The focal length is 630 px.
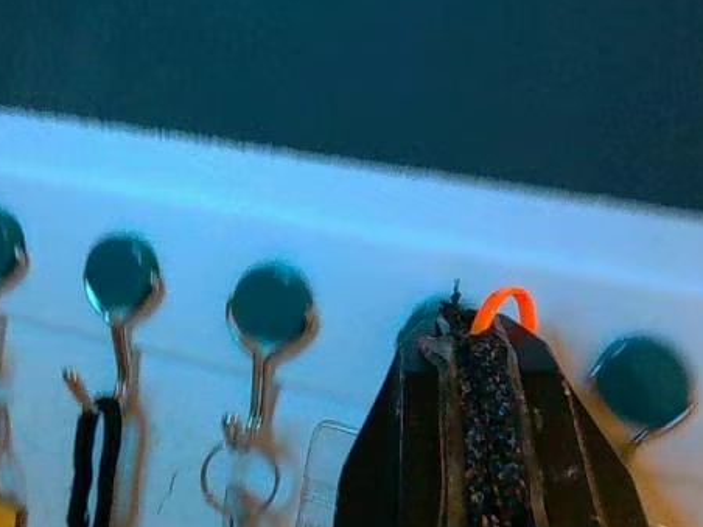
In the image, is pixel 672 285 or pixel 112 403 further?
pixel 112 403

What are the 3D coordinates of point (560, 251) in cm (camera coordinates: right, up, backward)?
(4.1, 0.2, -12.0)

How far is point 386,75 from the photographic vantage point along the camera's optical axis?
0.140 meters

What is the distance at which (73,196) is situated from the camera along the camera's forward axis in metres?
0.163

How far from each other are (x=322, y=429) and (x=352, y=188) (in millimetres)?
54

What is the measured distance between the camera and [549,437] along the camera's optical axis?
7.5 cm

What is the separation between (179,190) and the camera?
153mm

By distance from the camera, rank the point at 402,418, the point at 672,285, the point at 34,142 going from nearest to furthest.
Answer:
the point at 402,418 < the point at 672,285 < the point at 34,142

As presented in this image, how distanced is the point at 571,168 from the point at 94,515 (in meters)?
0.139

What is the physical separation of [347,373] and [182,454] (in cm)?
4.7

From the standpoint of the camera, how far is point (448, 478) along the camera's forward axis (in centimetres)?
7.2

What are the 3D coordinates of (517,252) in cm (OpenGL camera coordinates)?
(3.3, 0.2, -12.4)

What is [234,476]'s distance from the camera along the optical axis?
14.8cm

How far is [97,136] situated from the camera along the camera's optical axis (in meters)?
0.162

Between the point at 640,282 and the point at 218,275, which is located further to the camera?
the point at 218,275

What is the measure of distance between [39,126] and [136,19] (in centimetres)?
3.8

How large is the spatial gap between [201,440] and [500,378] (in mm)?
91

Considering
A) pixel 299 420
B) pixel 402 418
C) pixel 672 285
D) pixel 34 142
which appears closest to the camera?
pixel 402 418

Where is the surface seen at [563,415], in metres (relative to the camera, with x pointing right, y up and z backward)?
(0.027, -0.019, -0.078)

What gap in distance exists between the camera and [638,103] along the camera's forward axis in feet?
0.402

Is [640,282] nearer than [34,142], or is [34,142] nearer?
[640,282]

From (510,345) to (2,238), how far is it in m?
0.139

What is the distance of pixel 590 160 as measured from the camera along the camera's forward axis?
0.412 ft
